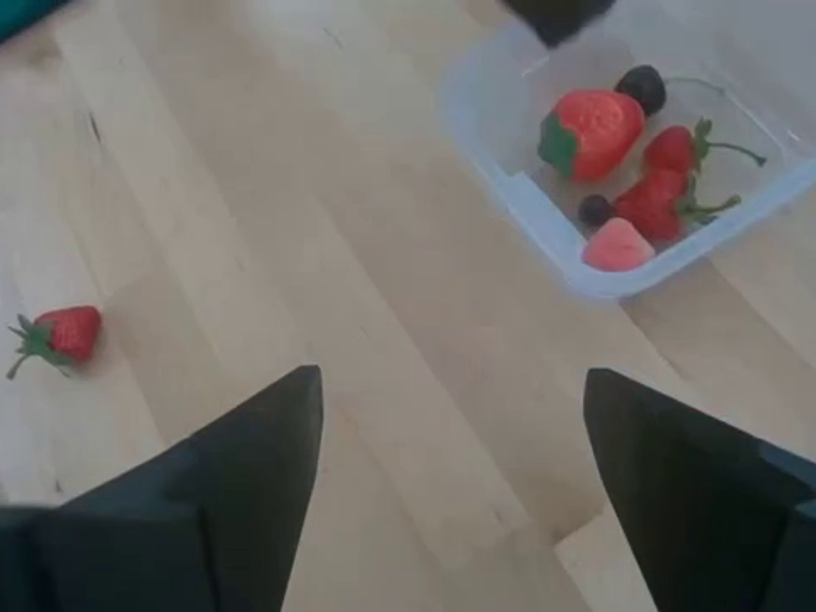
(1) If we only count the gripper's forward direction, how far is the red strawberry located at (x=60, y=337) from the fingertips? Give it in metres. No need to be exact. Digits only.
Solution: 0.18
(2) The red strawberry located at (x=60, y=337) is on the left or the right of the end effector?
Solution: left
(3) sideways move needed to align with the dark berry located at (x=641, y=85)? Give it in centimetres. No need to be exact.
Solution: 11 right
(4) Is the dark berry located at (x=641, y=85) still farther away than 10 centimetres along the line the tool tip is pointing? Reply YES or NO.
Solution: YES
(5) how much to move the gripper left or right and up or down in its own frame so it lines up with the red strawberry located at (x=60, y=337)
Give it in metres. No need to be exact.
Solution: 0.21 left, 0.07 down
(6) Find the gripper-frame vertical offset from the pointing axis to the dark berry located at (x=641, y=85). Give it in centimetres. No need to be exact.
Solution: 6 up
